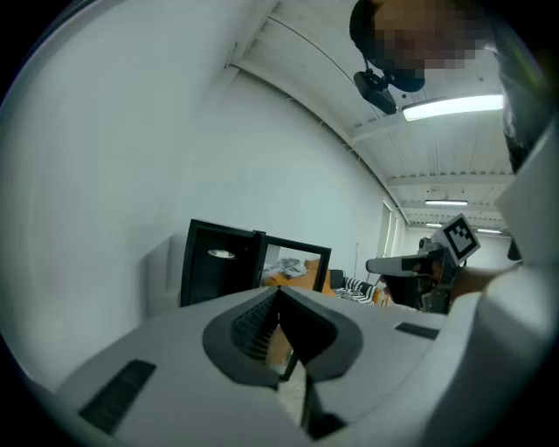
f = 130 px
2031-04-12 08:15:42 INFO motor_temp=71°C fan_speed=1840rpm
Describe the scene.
A wide fisheye view shows a pale tabletop beside a plain white wall, with dark gripper parts in the foreground and black-framed objects behind them. On the right, a person whose face is blurred leans in near a device carrying a black-and-white square marker. Further back is a large room with strip lights on the ceiling and some orange and striped items.
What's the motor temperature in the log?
71°C
Need depth of the point near 218,271 from the camera. Use m. Return JSON.
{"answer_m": 0.84}
Has the point at 281,170 got more than 3 m of space between it and the camera? Return JSON.
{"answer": false}
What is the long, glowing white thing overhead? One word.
Light
Estimate the real-world distance between the point at 320,299 and the point near 218,271. Use m. Return JSON.
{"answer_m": 0.93}
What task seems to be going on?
A person seems to be using hand-held grippers at a table, though the exact task isn't clear.
